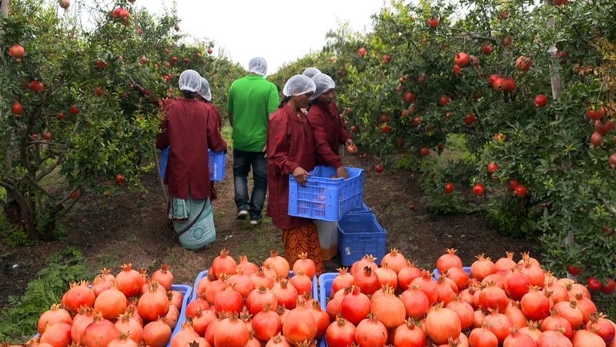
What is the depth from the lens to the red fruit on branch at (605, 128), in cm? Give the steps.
Edges: (594, 127), (614, 127)
Actual size across the view ≈ 13.9 cm
Size in pixels = 614 − 594 = 20 px
Focal length ≈ 500 px
Depth = focal length × actual size ÷ size in pixels = 500 × 13.9 ÷ 20 = 347.5 cm
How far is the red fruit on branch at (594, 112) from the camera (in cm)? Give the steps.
Edges: (586, 115), (605, 112)
Actual size across the view ≈ 13.3 cm
Size in pixels = √((605 − 586)² + (115 − 112)²) = 19 px
Depth = focal length × actual size ÷ size in pixels = 500 × 13.3 ÷ 19 = 350.0 cm
